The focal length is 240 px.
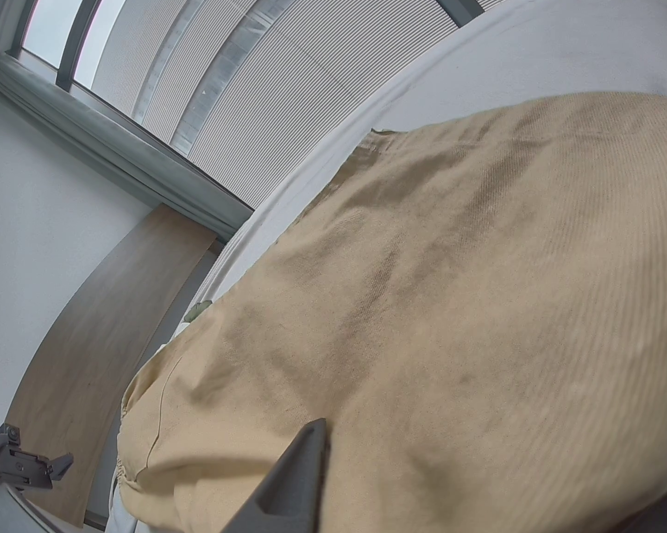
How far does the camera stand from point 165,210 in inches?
47.08

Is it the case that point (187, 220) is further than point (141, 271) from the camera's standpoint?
Yes

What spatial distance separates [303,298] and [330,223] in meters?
0.073

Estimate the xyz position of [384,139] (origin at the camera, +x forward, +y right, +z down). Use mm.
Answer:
(185, 41, -105)

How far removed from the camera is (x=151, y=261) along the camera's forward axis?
3.274 ft

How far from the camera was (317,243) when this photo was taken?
0.631ft

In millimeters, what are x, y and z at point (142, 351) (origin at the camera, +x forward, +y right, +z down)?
(767, -770, 315)

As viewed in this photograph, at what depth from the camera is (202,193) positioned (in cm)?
116.2

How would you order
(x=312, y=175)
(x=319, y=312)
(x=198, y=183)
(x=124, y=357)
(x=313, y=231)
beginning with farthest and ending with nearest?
(x=198, y=183) > (x=124, y=357) > (x=312, y=175) > (x=313, y=231) > (x=319, y=312)

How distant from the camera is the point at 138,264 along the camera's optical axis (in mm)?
944

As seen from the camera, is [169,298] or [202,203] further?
[202,203]

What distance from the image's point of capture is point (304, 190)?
1.133 feet

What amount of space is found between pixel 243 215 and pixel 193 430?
1.263m

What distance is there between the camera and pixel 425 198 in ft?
0.489

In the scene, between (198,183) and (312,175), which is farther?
(198,183)

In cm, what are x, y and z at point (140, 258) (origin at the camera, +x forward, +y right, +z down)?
(96.6, -91.8, -6.6)

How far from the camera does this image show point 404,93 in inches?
10.93

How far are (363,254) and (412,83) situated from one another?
29.6 cm

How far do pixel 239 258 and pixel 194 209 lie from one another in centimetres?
96.2

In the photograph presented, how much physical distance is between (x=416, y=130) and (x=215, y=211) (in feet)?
4.193

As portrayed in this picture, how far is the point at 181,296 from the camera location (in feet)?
3.395

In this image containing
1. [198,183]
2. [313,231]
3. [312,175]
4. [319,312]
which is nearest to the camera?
[319,312]

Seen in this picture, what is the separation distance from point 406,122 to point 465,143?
6.4cm
